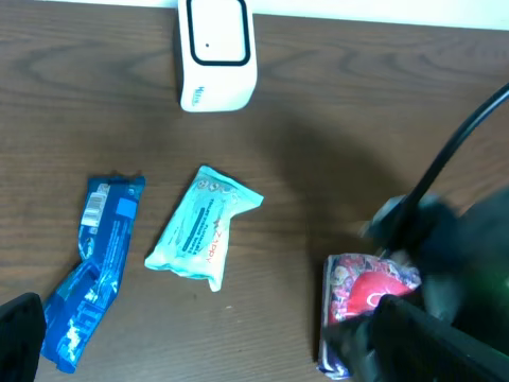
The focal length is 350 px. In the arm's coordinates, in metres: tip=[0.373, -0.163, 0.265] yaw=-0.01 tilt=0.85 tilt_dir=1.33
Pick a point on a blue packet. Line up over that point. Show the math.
Blue packet: pixel (77, 306)
Where the gripper would land: (134, 320)
Offset right in the image ≈ -0.053 m
Offset up in the image ≈ 0.011 m
Image right, in the arm's axes = (cos(yaw), sin(yaw)) = (cos(-0.01), sin(-0.01)) = (1.000, -0.010)
Image up, in the arm's axes = (-sin(yaw), cos(yaw)) = (0.010, 1.000)
Move = offset right × image right + offset up × image up = -0.053 × (1.000, -0.010) + 0.011 × (0.010, 1.000) = (-0.053, 0.012) m
New position = tip + move = (0.373, -0.163) + (-0.053, 0.012) = (0.320, -0.151) m
Length of the move = √((-0.053)² + 0.012²) = 0.054 m
Lined up to begin with (within 0.02 m)? 0.054 ≥ 0.02, so no
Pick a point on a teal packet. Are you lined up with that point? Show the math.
Teal packet: pixel (190, 248)
Where the gripper would land: (134, 320)
Offset right in the image ≈ 0.047 m
Offset up in the image ≈ 0.068 m
Image right, in the arm's axes = (cos(yaw), sin(yaw)) = (cos(-0.01), sin(-0.01)) = (1.000, -0.010)
Image up, in the arm's axes = (-sin(yaw), cos(yaw)) = (0.010, 1.000)
Move = offset right × image right + offset up × image up = 0.047 × (1.000, -0.010) + 0.068 × (0.010, 1.000) = (0.048, 0.068) m
New position = tip + move = (0.373, -0.163) + (0.048, 0.068) = (0.421, -0.095) m
Length of the move = √(0.048² + 0.068²) = 0.083 m
Lined up (within 0.02 m)? 0.083 ≥ 0.02, so no
